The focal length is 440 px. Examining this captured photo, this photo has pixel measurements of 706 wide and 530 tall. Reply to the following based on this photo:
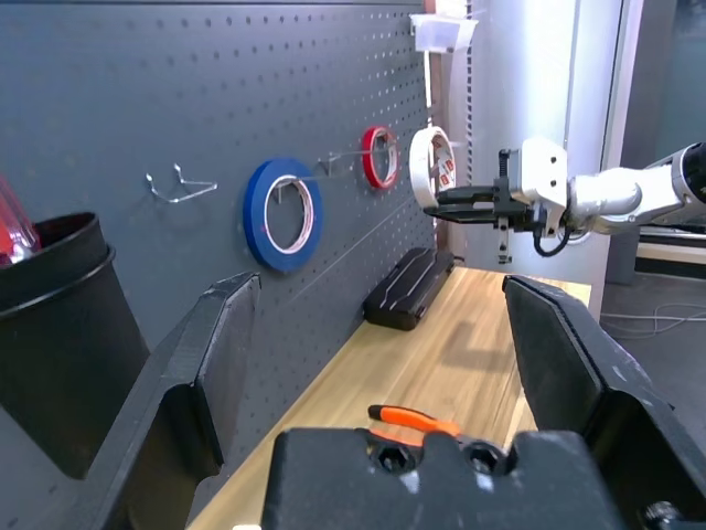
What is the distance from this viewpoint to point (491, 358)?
535 mm

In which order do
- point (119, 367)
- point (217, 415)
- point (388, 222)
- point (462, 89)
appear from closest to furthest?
point (217, 415), point (119, 367), point (388, 222), point (462, 89)

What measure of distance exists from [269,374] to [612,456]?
41.4cm

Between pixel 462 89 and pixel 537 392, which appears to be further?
pixel 462 89

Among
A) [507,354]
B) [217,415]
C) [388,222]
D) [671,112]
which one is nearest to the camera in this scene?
[217,415]

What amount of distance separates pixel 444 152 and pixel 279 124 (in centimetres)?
18.4

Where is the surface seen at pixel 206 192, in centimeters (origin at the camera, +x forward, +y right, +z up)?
(36.9, -12.2, 6.2)

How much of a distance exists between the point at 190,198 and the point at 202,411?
303 mm

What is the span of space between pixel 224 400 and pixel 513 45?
1.024 metres

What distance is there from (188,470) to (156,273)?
0.279m

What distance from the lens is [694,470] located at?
0.065 metres

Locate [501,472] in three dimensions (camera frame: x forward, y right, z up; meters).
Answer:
(0.063, 0.022, -0.030)

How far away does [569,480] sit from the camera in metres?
0.061

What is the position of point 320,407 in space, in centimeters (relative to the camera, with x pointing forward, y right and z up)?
(50.0, -3.5, -16.3)

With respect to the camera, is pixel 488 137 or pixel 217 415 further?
pixel 488 137

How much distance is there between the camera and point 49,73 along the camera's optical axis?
0.847 feet

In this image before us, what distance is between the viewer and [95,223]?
0.194 meters

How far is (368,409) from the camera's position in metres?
0.479

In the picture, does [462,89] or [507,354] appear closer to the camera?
[507,354]

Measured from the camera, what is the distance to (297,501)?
0.187ft

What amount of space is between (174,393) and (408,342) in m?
0.524

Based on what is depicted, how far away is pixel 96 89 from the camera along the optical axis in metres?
0.283

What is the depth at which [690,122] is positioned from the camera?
4.693 ft
